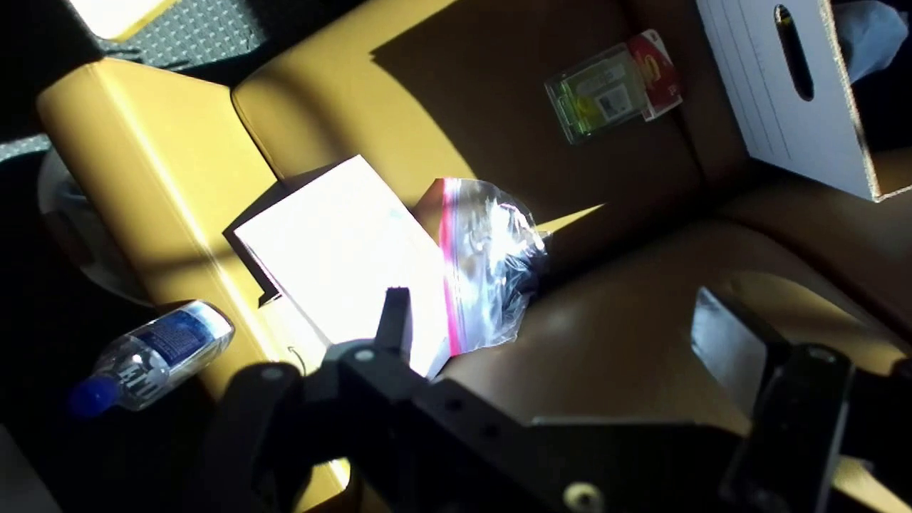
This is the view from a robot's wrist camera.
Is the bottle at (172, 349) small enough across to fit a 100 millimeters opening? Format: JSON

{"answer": true}

